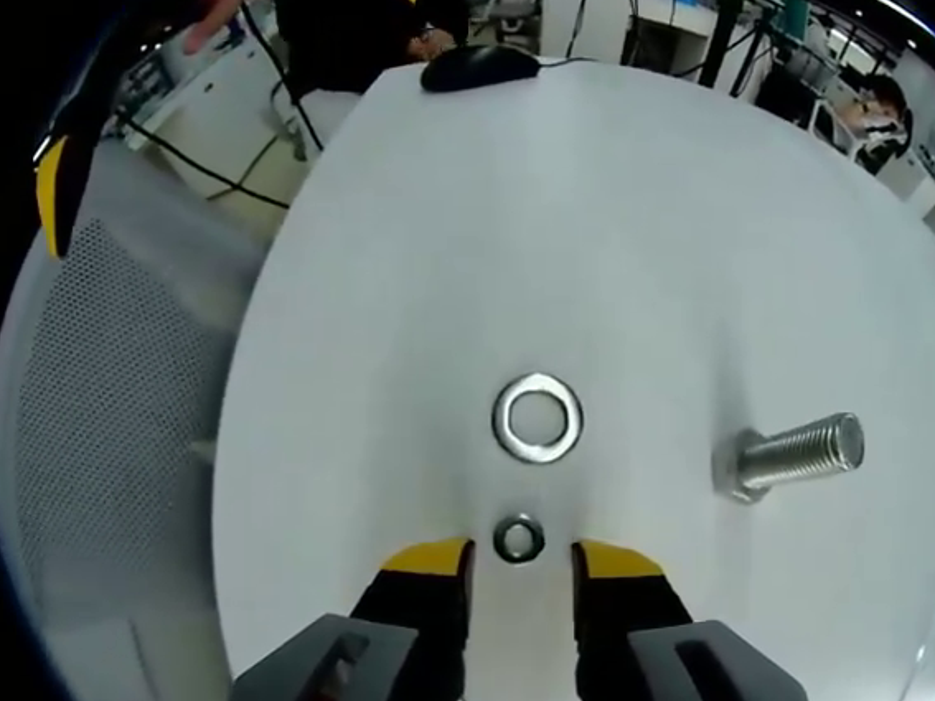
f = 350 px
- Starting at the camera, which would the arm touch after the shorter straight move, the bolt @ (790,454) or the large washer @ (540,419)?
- The bolt.
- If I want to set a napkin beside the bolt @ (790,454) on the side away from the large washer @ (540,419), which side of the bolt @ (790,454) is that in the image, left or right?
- Right.
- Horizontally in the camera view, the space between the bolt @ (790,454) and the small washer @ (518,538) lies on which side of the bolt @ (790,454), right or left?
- Left.
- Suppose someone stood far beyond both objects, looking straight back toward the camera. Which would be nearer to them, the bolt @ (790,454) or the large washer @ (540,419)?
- The large washer.
